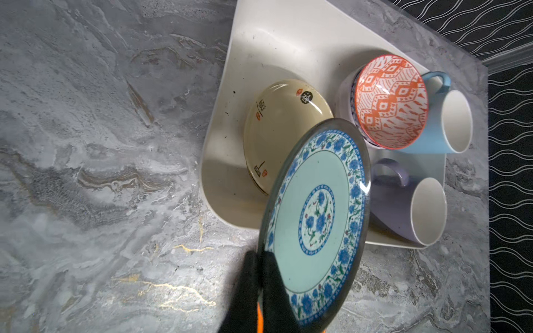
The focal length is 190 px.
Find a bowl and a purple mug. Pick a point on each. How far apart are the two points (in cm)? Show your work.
Bowl: pixel (289, 108), depth ≈ 25.7 cm
Purple mug: pixel (408, 202), depth ≈ 24.5 cm
Gap across the image ≈ 19.5 cm
Depth gap = 25.7 − 24.5 = 1.2 cm
Total distance = √(gap across the image² + depth gap²) = √(19.5² + 1.2²) = 19.5 cm
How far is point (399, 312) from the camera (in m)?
0.357
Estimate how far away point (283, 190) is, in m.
0.109
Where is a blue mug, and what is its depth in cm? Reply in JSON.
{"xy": [445, 136], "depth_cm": 24.5}
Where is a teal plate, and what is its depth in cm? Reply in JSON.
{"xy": [315, 217], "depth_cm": 14.8}
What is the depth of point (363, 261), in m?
0.330
